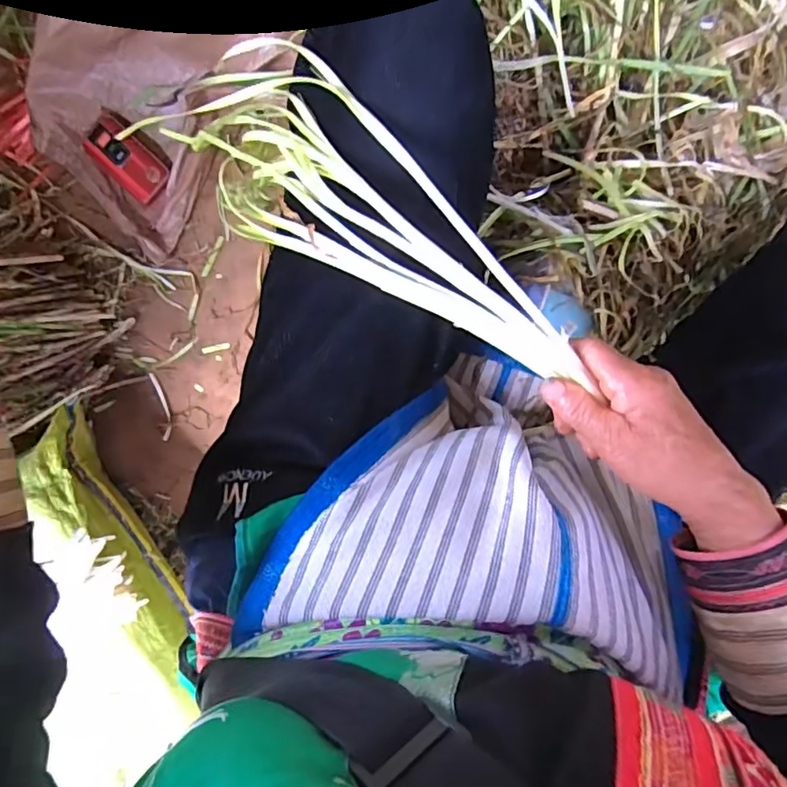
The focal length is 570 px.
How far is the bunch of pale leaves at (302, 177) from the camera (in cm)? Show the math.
Edges: (219, 67), (601, 397)
Physical span ~ 32.1 cm
Span in the image = sqrt((601 - 219)**2 + (397 - 67)**2) = 505 px
Depth = focal length * physical span / span in the image = 570 * 32.1 / 505 = 36.2 cm
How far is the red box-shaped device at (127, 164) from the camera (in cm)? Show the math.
Edges: (92, 126), (165, 187)
Physical span ~ 11.6 cm
Span in the image = sqrt((165 - 92)**2 + (187 - 126)**2) = 95 px
Depth = focal length * physical span / span in the image = 570 * 11.6 / 95 = 69.6 cm
